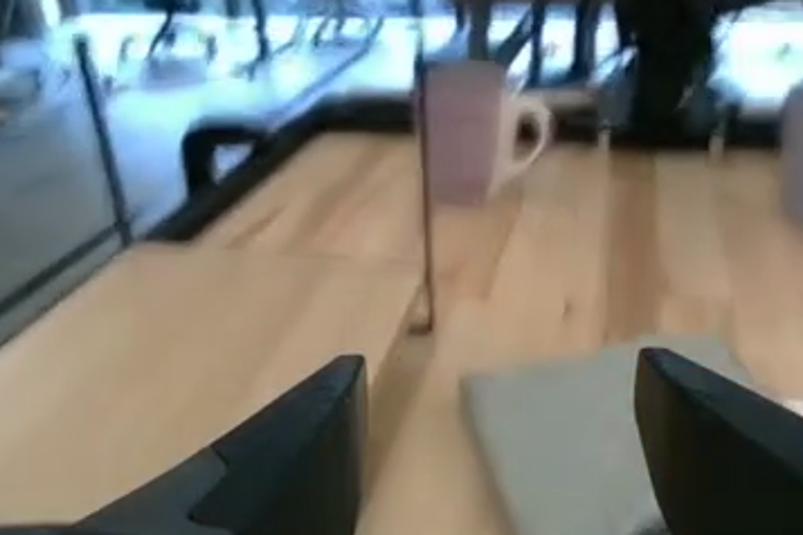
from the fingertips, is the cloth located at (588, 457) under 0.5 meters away Yes
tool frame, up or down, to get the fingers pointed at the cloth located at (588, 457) Down
